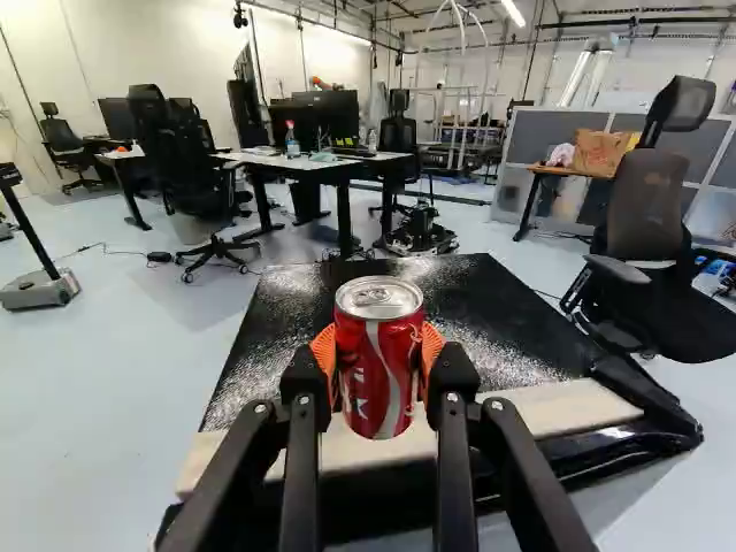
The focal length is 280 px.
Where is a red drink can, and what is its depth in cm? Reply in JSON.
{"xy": [380, 359], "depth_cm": 15.7}
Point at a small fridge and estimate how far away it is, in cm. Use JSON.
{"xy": [483, 305], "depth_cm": 42.8}
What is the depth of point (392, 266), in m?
0.531
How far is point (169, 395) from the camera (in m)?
1.191
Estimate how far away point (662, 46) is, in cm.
508.4
